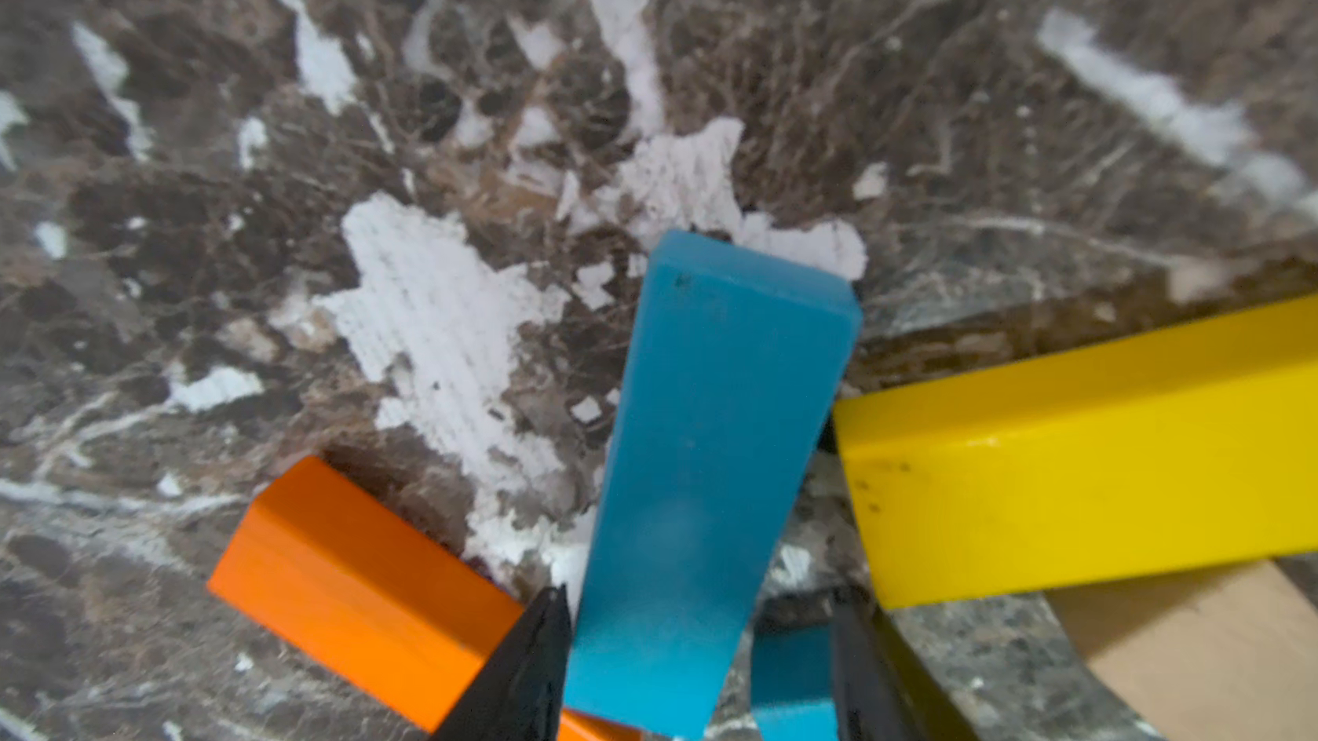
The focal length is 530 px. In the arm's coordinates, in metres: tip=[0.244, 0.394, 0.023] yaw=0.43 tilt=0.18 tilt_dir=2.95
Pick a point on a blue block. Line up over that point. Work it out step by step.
Blue block: pixel (794, 713)
Spot straight below the gripper: (700, 618)
Error right in the picture ≈ 0.018 m
Error up in the picture ≈ -0.018 m
Picture right, in the arm's axes = (cos(yaw), sin(yaw)) = (cos(0.43), sin(0.43)) = (0.909, 0.417)
Picture up, in the arm's axes = (-sin(yaw), cos(yaw)) = (-0.417, 0.909)
Move = error right × picture right + error up × picture up = 0.018 × (0.909, 0.417) + (-0.018) × (-0.417, 0.909) = (0.024, -0.009) m
Goal = tip + move = (0.244, 0.394) + (0.024, -0.009) = (0.268, 0.385) m
Length of the move = √(0.024² + (-0.009)²) = 0.026 m
Lined up to begin with (within 0.02 m)? 0.026 ≥ 0.02, so no
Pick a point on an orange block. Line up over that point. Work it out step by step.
Orange block: pixel (328, 568)
Spot straight below the gripper: (700, 618)
Error right in the picture ≈ -0.068 m
Error up in the picture ≈ 0.006 m
Picture right, in the arm's axes = (cos(yaw), sin(yaw)) = (cos(0.43), sin(0.43)) = (0.909, 0.417)
Picture up, in the arm's axes = (-sin(yaw), cos(yaw)) = (-0.417, 0.909)
Move = error right × picture right + error up × picture up = -0.068 × (0.909, 0.417) + 0.006 × (-0.417, 0.909) = (-0.064, -0.023) m
Goal = tip + move = (0.244, 0.394) + (-0.064, -0.023) = (0.180, 0.371) m
Length of the move = √((-0.064)² + (-0.023)²) = 0.068 m
Lined up to begin with (within 0.02 m)? 0.068 ≥ 0.02, so no
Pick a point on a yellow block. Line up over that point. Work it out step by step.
Yellow block: pixel (1249, 435)
Spot straight below the gripper: (700, 618)
Error right in the picture ≈ 0.072 m
Error up in the picture ≈ 0.044 m
Picture right, in the arm's axes = (cos(yaw), sin(yaw)) = (cos(0.43), sin(0.43)) = (0.909, 0.417)
Picture up, in the arm's axes = (-sin(yaw), cos(yaw)) = (-0.417, 0.909)
Move = error right × picture right + error up × picture up = 0.072 × (0.909, 0.417) + 0.044 × (-0.417, 0.909) = (0.047, 0.070) m
Goal = tip + move = (0.244, 0.394) + (0.047, 0.070) = (0.291, 0.464) m
Length of the move = √(0.047² + 0.070²) = 0.084 m
Lined up to begin with (within 0.02 m)? 0.084 ≥ 0.02, so no
